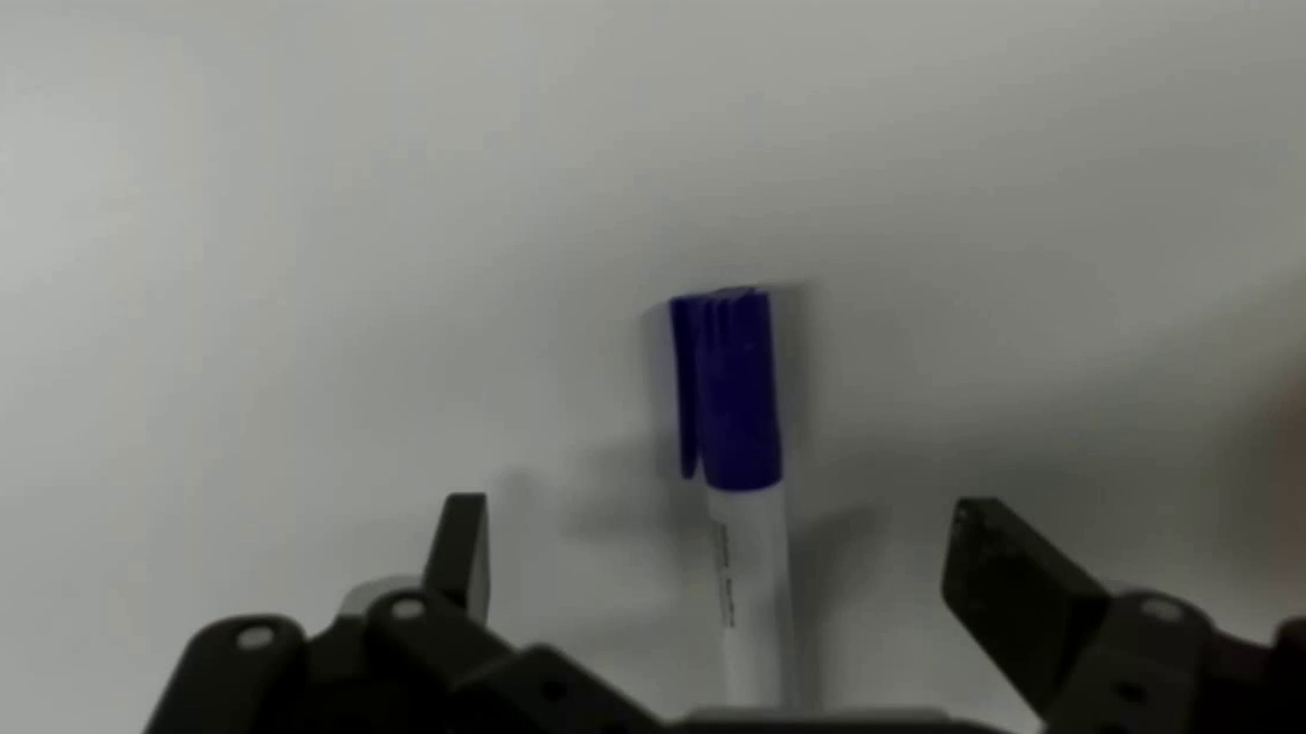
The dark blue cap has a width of 1.9 centimetres.
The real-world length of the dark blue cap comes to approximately 3.8 centimetres.
